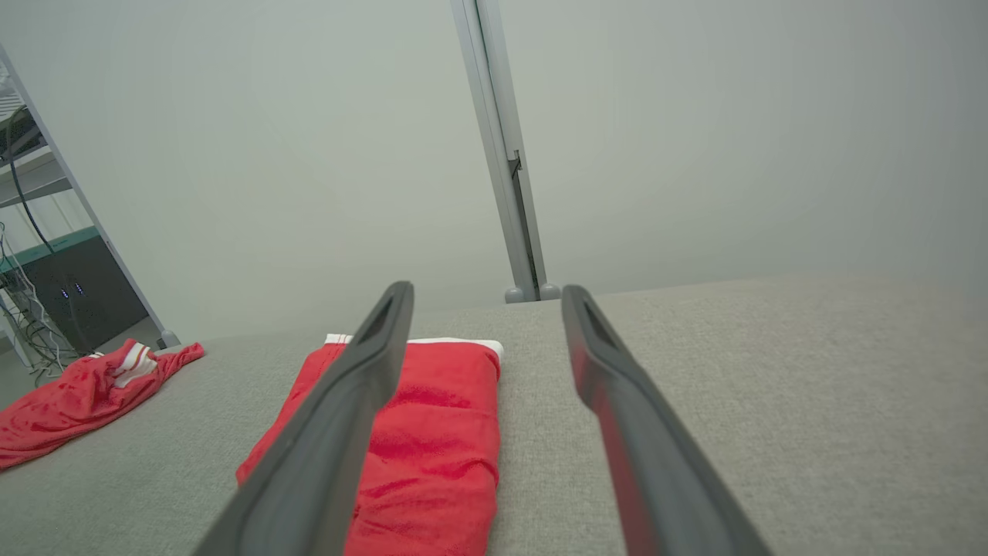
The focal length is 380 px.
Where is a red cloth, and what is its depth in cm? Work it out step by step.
Position in the image: (104, 384)
Edges: (77, 360), (108, 423)
Size in the image = sqrt((108 - 77)**2 + (423 - 360)**2) = 70 px
Physical size ~ 7.6 cm
Depth = focal length * physical size / size in the image = 380 * 7.6 / 70 = 41.3 cm
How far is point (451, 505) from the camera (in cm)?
18.7
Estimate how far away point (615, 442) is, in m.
0.07
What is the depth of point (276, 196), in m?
0.75
